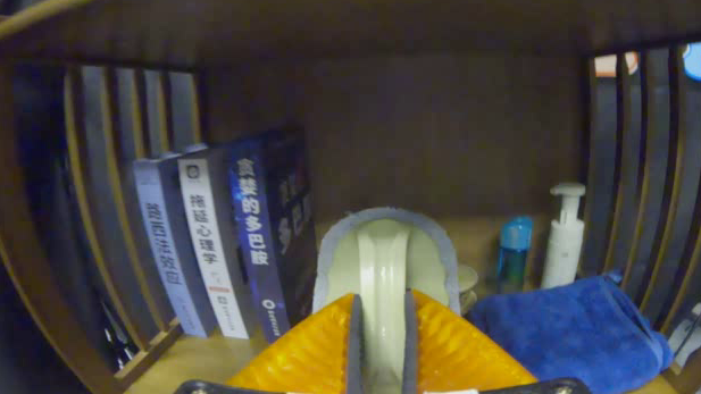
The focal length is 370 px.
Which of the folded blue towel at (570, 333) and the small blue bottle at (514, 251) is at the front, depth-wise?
The folded blue towel.
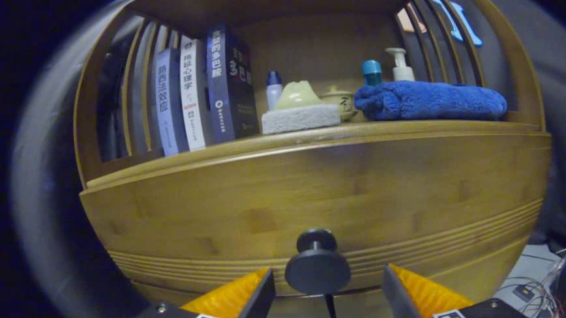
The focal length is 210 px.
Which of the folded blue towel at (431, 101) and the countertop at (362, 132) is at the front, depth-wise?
The countertop.
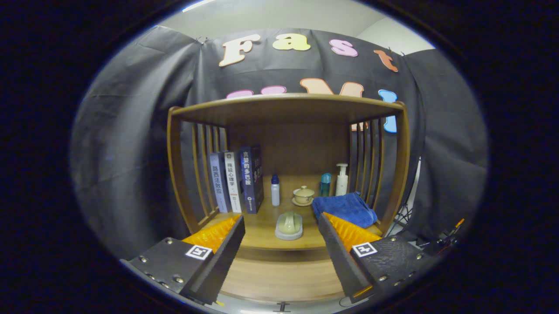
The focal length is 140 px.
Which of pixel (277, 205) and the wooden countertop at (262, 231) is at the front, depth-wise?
The wooden countertop at (262, 231).
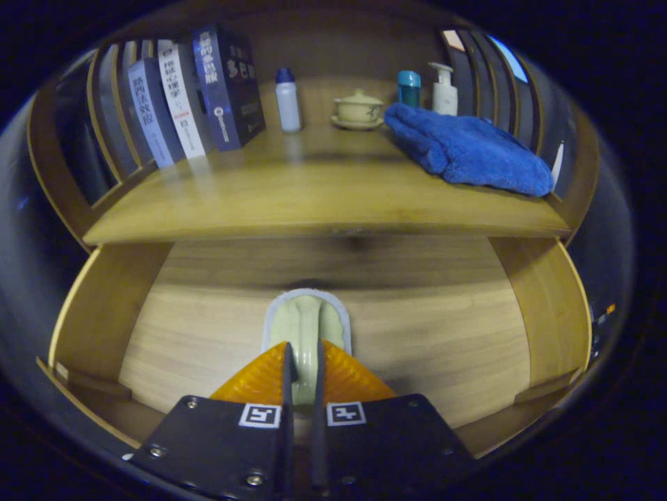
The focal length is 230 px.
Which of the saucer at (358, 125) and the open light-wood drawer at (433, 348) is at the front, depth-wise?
The open light-wood drawer.
